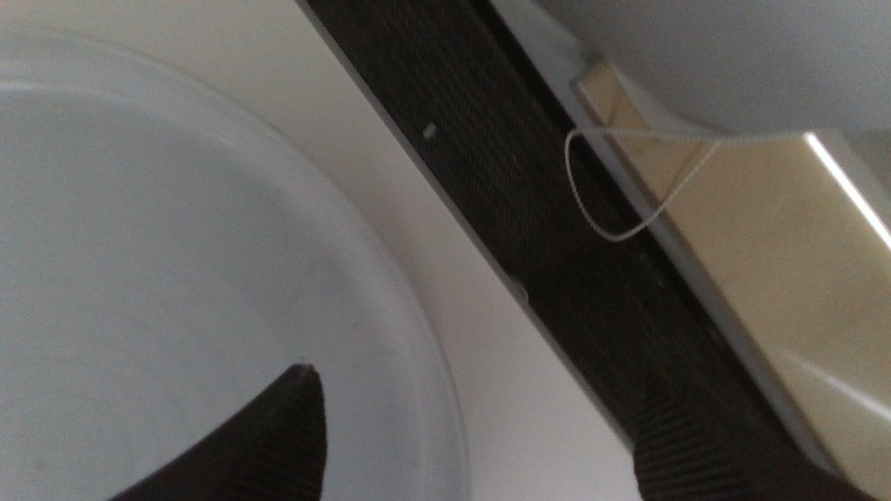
<question>Which way is the grey bowl at x=166, y=279 from the fingertips, left or right, and how far? A rough figure will do.</question>
<answer>7 cm left</answer>
<question>how far ahead along the gripper direction is the grey bowl at x=166, y=279
A rough figure will do.</question>
<answer>3 cm</answer>
